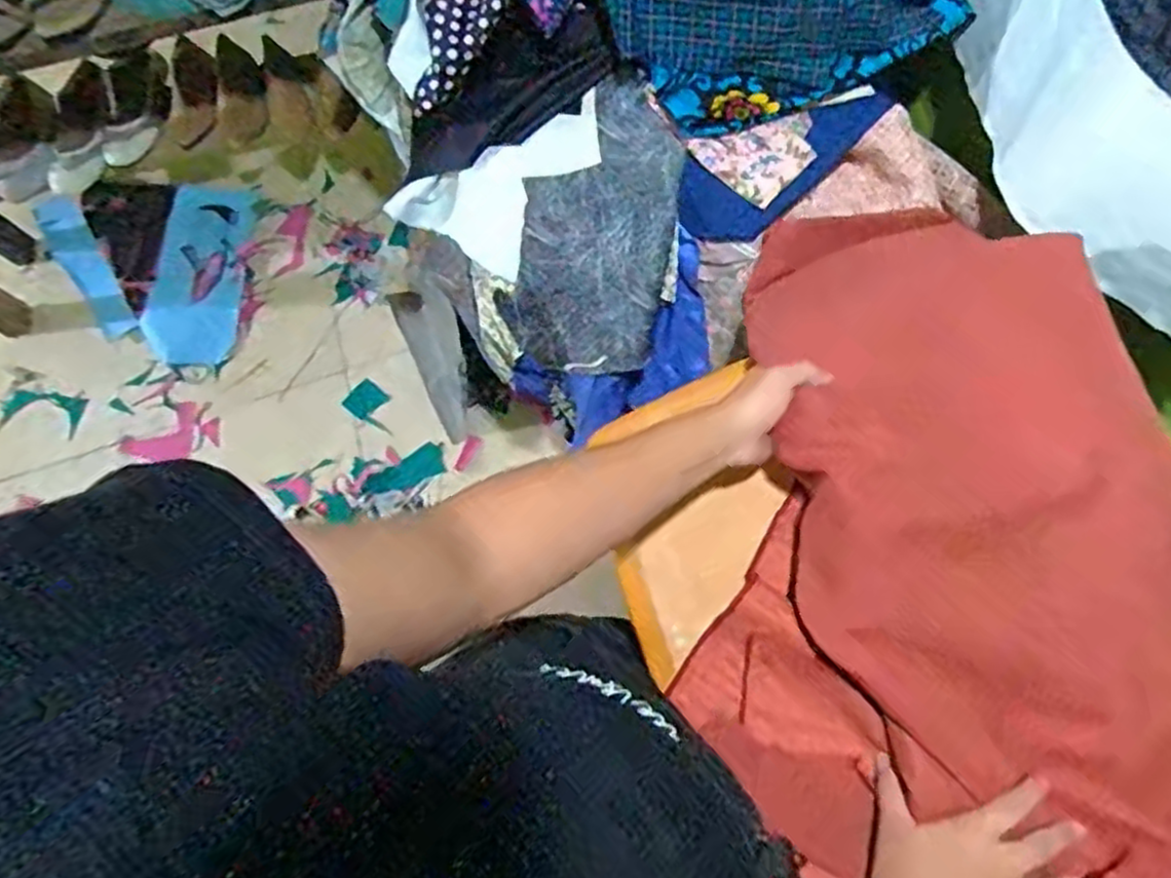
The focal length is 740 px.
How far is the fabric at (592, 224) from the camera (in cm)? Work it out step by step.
Edges: (627, 75), (561, 370)
True size ≈ 34.6 cm
Size in pixels = √((627 − 561)² + (370 − 75)²) = 302 px
Depth = focal length × true size / size in pixels = 740 × 34.6 / 302 = 84.8 cm
